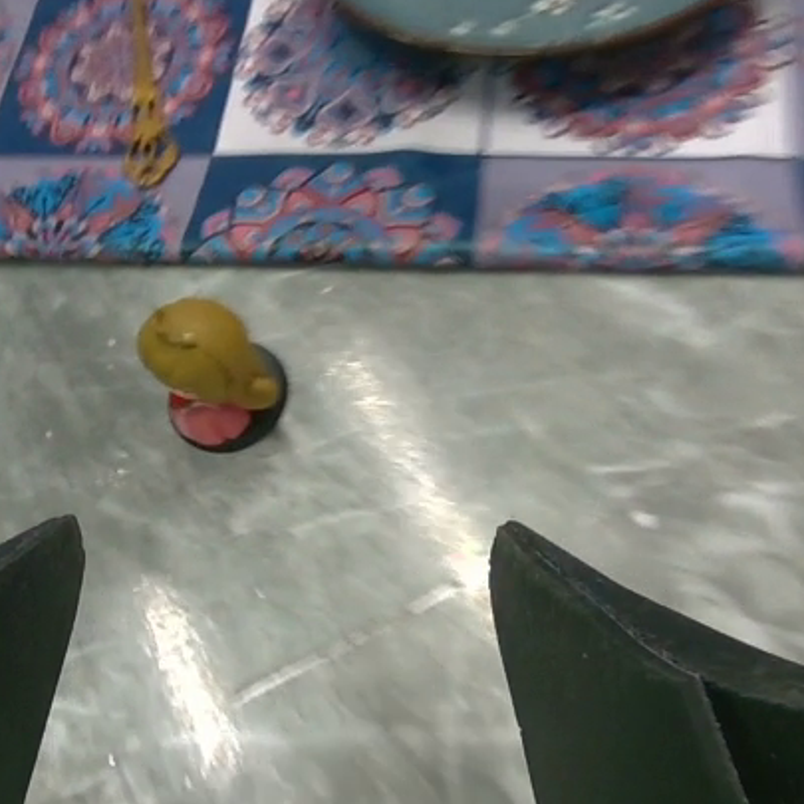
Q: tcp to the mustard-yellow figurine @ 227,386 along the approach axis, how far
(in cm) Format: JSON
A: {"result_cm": 9.5}
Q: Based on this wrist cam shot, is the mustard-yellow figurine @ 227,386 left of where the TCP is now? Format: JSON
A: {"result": true}
